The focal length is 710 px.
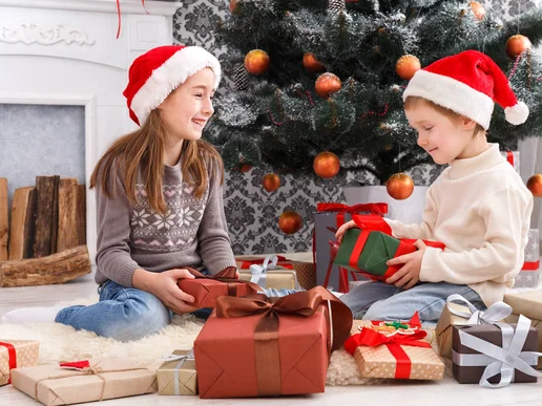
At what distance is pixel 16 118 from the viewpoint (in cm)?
333

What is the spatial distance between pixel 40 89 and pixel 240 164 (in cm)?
110

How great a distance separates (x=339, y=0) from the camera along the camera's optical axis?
2607 millimetres

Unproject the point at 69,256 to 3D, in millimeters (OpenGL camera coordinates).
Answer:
(-885, -236, -3134)

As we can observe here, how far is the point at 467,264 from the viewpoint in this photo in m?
1.76

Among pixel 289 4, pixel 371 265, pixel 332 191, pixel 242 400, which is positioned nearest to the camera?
pixel 242 400

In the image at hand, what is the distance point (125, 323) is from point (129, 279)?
143mm

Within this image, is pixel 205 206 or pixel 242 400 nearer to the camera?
pixel 242 400

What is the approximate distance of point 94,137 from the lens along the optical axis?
11.0 feet

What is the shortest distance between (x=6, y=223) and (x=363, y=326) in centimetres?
218

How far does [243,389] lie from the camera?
134cm

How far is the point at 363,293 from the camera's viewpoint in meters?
1.99

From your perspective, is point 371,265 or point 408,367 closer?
point 408,367

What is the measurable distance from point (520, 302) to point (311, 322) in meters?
0.57

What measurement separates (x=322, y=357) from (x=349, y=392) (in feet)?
0.40

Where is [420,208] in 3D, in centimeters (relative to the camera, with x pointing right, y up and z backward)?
(61, -2, -288)

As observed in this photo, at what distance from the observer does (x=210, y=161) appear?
212cm

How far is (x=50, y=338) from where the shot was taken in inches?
69.7

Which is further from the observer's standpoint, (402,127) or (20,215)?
(20,215)

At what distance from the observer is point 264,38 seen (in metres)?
2.94

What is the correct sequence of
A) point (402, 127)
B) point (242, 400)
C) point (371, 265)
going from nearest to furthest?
point (242, 400) < point (371, 265) < point (402, 127)

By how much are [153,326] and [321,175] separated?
1032mm

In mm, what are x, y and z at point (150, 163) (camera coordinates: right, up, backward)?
(-328, 109, -1942)
